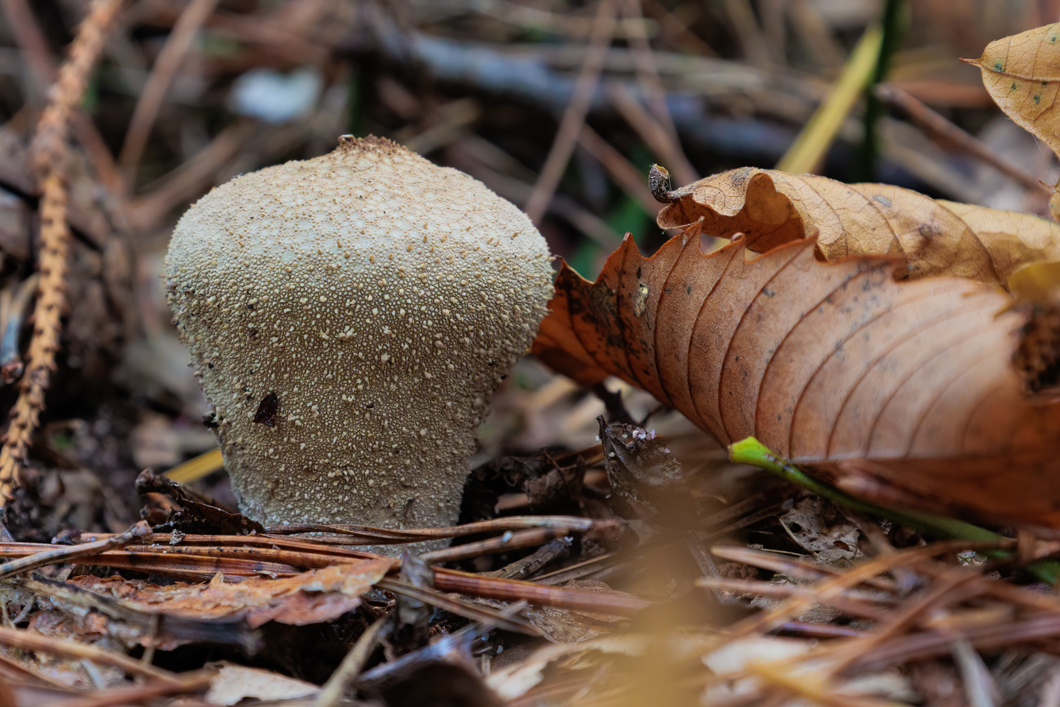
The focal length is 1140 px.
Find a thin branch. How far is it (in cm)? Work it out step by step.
Position in the image: (955, 135)
Opposite edges: (877, 86), (1048, 190)
Size in pixels = √((1048 − 877)² + (190 − 86)²) = 200 px
True size ≈ 3.2 cm
Distance = focal length × true size ÷ size in pixels = 1140 × 3.2 ÷ 200 = 18.2 cm
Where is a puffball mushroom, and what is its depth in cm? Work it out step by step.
Position in the image: (353, 330)
Opposite edges: (312, 520), (391, 142)
Size in pixels = √((391 − 312)² + (520 − 142)²) = 386 px
True size ≈ 4.6 cm
Distance = focal length × true size ÷ size in pixels = 1140 × 4.6 ÷ 386 = 13.6 cm
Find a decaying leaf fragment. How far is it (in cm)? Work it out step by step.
Position in the image: (251, 594)
Opposite edges: (70, 581), (382, 578)
Size in pixels = √((382 − 70)² + (581 − 578)²) = 312 px
True size ≈ 3.2 cm
Distance = focal length × true size ÷ size in pixels = 1140 × 3.2 ÷ 312 = 11.7 cm
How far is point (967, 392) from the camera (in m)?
0.10
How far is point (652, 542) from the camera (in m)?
0.13
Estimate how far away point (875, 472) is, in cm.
10.9
